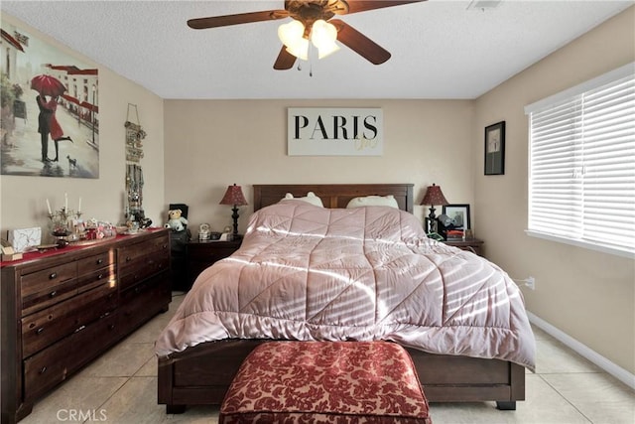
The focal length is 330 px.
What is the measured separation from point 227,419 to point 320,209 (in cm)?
257

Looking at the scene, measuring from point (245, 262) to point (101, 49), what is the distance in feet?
7.26

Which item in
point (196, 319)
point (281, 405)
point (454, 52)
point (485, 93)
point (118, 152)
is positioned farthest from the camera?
point (485, 93)

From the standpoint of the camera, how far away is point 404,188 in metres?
4.12

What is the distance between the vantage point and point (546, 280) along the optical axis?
9.55 feet

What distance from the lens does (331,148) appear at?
4.16 metres

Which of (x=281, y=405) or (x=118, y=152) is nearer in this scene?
(x=281, y=405)

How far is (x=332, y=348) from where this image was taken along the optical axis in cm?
157

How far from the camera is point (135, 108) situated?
141 inches

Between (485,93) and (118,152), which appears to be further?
(485,93)

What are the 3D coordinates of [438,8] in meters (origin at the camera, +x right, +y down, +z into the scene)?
(0.78, -1.32, 2.14)

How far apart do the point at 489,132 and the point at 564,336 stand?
7.36 feet

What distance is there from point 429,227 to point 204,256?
9.04ft

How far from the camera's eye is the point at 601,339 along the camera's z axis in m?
2.31

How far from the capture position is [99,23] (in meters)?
2.32

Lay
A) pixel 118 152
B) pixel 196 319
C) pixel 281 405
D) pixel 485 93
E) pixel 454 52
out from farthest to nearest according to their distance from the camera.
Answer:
pixel 485 93
pixel 118 152
pixel 454 52
pixel 196 319
pixel 281 405

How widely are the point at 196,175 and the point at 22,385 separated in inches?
111

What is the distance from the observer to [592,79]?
2342 millimetres

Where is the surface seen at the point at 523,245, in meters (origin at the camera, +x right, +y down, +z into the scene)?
(2.03, 0.33, 3.24)

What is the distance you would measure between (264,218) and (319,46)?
2.08m

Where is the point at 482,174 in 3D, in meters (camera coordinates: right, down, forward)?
(2.01, -0.46, 3.99)

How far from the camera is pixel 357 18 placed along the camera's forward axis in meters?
2.27

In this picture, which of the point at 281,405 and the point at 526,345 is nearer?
the point at 281,405
